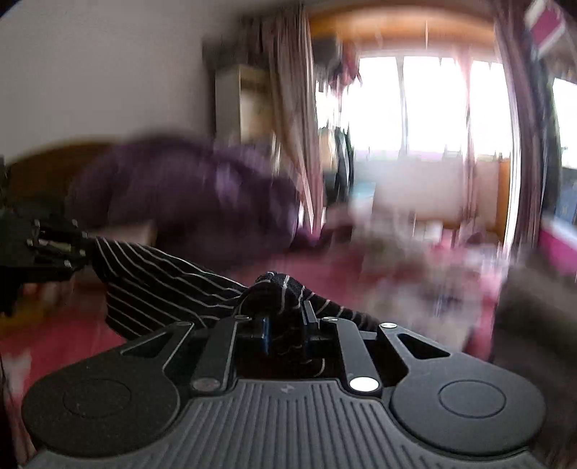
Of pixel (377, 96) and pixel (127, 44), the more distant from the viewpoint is pixel (377, 96).
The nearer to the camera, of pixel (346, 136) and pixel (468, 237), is pixel (468, 237).
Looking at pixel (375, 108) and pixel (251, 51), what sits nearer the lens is pixel (251, 51).
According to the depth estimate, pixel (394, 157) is 306 centimetres from the camera.
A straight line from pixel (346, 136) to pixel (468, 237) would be 231 centimetres long.
